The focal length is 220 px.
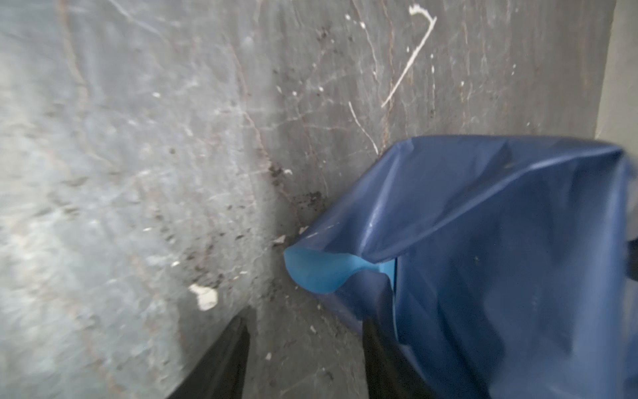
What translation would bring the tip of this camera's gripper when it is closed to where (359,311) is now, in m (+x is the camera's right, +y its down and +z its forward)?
(0.022, -0.006, 0.001)

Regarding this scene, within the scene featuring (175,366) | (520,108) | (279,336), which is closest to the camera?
(175,366)

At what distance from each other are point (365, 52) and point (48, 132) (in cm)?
12.9

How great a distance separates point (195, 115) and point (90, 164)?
0.036 metres

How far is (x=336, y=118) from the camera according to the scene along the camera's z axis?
112 millimetres

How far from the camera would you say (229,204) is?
0.303 feet

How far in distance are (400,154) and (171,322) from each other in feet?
0.420

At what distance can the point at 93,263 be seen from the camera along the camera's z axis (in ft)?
0.244

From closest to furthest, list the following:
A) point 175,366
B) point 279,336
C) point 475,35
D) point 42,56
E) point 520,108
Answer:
point 42,56 < point 175,366 < point 279,336 < point 475,35 < point 520,108

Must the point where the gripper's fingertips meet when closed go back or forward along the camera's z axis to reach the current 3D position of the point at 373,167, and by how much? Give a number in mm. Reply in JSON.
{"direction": "forward", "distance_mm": 27}

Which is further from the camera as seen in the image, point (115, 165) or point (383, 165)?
point (383, 165)

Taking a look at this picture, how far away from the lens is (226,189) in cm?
9.1

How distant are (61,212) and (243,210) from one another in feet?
0.182

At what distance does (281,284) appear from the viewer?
107mm

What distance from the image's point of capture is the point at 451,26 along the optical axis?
145 mm

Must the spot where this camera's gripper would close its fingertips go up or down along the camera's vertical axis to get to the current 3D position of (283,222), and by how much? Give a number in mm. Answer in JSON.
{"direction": "up", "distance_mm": 41}

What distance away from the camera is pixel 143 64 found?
0.245 ft

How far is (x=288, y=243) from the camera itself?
107 millimetres

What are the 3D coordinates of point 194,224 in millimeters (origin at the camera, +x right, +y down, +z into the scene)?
(-44, 9, 87)

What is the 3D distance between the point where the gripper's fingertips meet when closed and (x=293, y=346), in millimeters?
28

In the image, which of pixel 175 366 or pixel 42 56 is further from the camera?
pixel 175 366

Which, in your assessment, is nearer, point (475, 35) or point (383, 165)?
point (383, 165)

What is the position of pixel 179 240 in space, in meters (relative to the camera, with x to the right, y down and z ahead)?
(-0.049, 0.015, 0.085)

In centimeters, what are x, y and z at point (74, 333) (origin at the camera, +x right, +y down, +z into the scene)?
(-7.7, 4.1, 7.4)

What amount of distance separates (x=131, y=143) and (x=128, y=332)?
0.206 feet

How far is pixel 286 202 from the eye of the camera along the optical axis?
104mm
